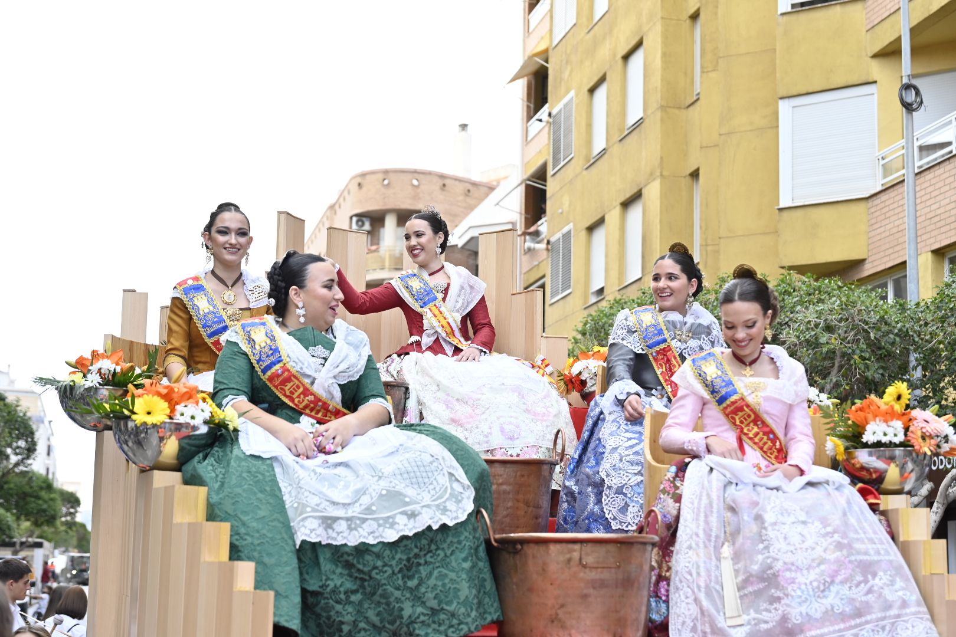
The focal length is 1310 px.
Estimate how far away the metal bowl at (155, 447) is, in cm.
527.0
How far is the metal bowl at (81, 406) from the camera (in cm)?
613.3
